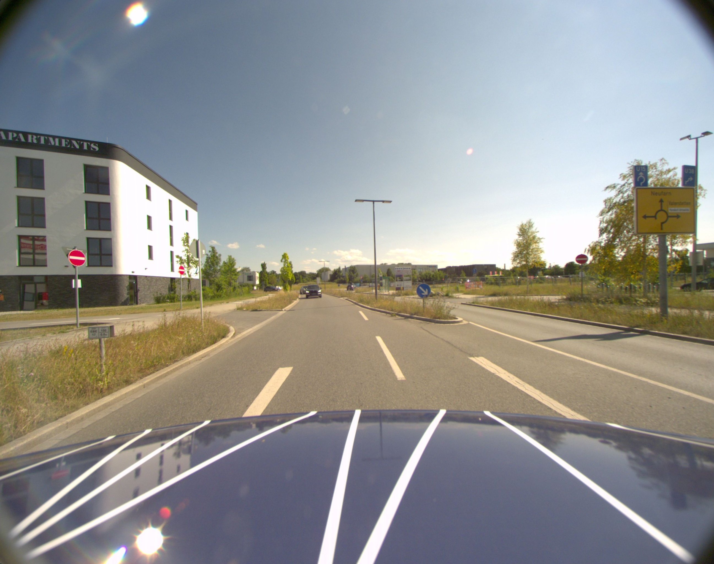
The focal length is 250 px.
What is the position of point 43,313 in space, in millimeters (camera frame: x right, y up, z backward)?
(-22450, -2035, -17899)

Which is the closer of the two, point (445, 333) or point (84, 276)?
point (445, 333)

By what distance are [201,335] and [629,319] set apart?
1347 centimetres

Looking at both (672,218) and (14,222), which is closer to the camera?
(672,218)

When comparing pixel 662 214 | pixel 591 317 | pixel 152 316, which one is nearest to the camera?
pixel 662 214

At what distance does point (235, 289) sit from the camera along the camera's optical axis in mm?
34378

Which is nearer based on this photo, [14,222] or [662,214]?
[662,214]

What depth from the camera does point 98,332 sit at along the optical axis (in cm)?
892

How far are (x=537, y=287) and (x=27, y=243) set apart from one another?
163 feet

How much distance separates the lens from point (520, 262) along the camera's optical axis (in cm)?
2230

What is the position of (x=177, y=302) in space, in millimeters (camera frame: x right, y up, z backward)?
(-17113, -1637, -23747)

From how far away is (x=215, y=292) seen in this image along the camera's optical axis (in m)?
26.5

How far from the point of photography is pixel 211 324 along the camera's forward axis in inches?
363

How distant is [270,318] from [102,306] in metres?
20.7

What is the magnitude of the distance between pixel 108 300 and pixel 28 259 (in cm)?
633

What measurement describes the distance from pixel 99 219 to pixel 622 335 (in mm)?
34561

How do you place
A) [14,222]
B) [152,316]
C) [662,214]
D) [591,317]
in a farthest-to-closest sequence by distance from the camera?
[14,222] > [152,316] > [591,317] > [662,214]

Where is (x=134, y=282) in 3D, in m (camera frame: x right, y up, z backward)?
(-21.57, 0.21, -24.13)

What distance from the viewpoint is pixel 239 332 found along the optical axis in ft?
28.7

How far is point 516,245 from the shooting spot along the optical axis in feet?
77.6

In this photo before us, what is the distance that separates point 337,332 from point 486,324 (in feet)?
17.4

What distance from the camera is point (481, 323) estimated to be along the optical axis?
8.97 metres

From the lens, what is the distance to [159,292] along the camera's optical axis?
2809 centimetres
